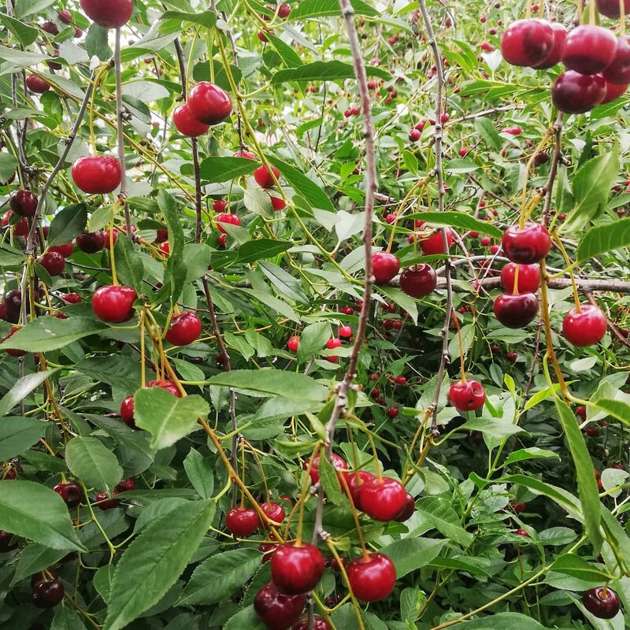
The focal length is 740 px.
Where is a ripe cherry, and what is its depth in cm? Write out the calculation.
Pixel: (527, 42)
Endpoints: (502, 53), (553, 31)
Apparent size = √((553 - 502)² + (53 - 31)²) = 56 px
Physical size ≈ 2.1 cm
Distance = focal length · physical size / apparent size = 740 · 2.1 / 56 = 27.8 cm
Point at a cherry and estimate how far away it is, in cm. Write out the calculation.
Pixel: (297, 568)
Endpoints: (272, 579), (321, 555)
Apparent size = √((321 - 272)² + (579 - 555)²) = 55 px
Physical size ≈ 2.0 cm
Distance = focal length · physical size / apparent size = 740 · 2.0 / 55 = 26.9 cm
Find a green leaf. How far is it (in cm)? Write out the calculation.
Pixel: (583, 475)
Endpoints: (564, 402), (598, 552)
Apparent size = √((598 - 564)² + (552 - 402)²) = 154 px
Physical size ≈ 5.4 cm
Distance = focal length · physical size / apparent size = 740 · 5.4 / 154 = 25.9 cm
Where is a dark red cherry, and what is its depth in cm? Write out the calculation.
Pixel: (589, 49)
Endpoints: (562, 61), (615, 37)
Apparent size = √((615 - 562)² + (61 - 37)²) = 58 px
Physical size ≈ 2.1 cm
Distance = focal length · physical size / apparent size = 740 · 2.1 / 58 = 26.8 cm
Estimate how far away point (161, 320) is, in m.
0.306
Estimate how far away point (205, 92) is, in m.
0.320
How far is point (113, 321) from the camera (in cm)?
30.2
